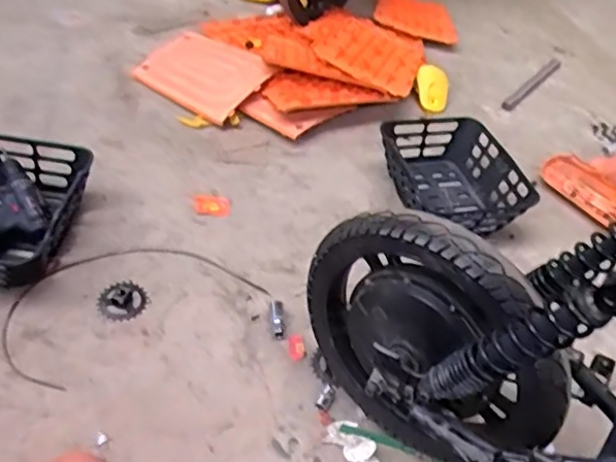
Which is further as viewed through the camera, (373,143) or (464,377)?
(373,143)

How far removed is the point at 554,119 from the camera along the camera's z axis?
1642 mm

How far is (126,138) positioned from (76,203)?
1.074 feet

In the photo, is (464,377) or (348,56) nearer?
(464,377)

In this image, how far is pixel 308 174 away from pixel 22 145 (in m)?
0.61

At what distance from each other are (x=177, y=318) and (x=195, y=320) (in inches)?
1.20

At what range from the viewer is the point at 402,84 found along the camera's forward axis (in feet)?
4.95

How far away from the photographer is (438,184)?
136.7 cm

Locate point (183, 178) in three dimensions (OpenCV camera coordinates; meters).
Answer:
(-0.284, -0.119, 1.334)

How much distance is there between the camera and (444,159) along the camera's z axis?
1.42 m

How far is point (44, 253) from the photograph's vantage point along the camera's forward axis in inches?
40.04

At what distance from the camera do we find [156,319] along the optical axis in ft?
3.35

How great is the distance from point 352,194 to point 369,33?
2.078ft

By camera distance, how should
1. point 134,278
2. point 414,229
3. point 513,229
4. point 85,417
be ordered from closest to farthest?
point 414,229 → point 85,417 → point 134,278 → point 513,229

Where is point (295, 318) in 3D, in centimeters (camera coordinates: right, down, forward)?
(-2.2, 15.4, 104.0)

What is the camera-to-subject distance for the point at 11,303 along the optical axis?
3.319 feet

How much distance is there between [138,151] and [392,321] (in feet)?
2.56

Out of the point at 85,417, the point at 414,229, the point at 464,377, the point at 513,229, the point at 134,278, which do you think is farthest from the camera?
the point at 513,229

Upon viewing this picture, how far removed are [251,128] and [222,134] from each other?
0.260 feet

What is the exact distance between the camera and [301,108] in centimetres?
142.8

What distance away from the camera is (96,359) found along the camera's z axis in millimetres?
963

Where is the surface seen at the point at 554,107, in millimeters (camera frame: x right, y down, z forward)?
(695, -348, 1678)

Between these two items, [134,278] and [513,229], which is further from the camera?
[513,229]
